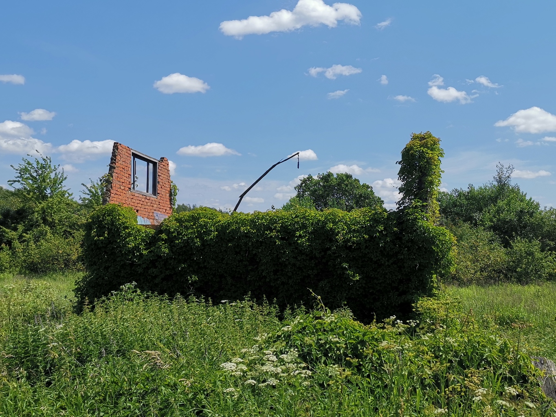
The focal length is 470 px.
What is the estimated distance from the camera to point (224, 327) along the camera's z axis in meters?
6.95

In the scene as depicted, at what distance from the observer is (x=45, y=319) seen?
7.91m

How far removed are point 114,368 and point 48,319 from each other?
2.95 meters

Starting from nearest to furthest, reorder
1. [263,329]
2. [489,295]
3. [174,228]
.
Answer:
[263,329] → [174,228] → [489,295]

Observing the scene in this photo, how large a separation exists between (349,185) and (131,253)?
110 ft

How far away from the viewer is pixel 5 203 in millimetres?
26806

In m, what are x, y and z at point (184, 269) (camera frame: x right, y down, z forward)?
(-2.23, 1.47, 11.41)

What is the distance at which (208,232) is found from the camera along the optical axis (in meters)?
11.3

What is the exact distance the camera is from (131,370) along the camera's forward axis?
4603mm

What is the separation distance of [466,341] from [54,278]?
1874 centimetres

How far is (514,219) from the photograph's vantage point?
3078 centimetres

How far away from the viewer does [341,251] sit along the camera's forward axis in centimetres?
1014

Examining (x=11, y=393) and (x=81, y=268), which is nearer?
(x=11, y=393)

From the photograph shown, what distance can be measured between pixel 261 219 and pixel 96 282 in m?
4.82

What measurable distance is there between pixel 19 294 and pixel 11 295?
54.1 inches

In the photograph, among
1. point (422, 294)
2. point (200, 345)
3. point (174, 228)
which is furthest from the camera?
point (174, 228)

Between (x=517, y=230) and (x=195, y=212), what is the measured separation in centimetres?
2601

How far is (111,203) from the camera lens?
13.1 m

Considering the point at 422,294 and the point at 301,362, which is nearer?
the point at 301,362

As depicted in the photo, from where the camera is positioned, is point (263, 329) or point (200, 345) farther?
point (263, 329)

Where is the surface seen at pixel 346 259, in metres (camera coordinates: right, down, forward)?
(1.46, 1.10, 10.14)

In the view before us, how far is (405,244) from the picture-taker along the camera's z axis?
385 inches

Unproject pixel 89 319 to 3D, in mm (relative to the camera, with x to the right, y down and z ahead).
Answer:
(-2557, 1502, 6481)
